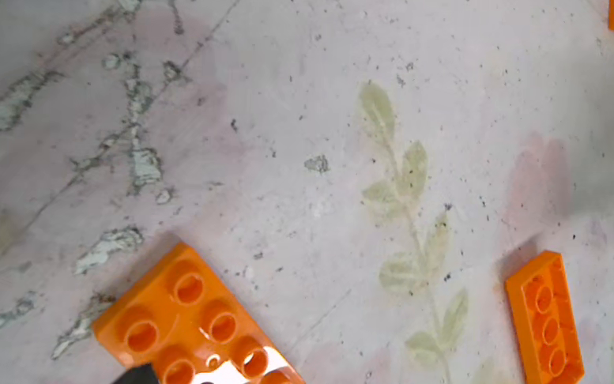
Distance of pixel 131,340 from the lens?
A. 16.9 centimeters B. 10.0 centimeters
A
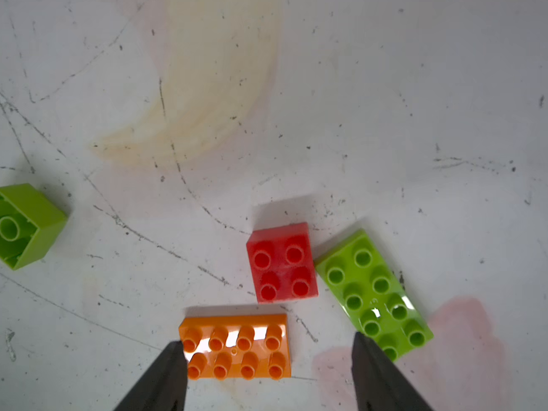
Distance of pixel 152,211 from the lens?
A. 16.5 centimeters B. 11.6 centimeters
A
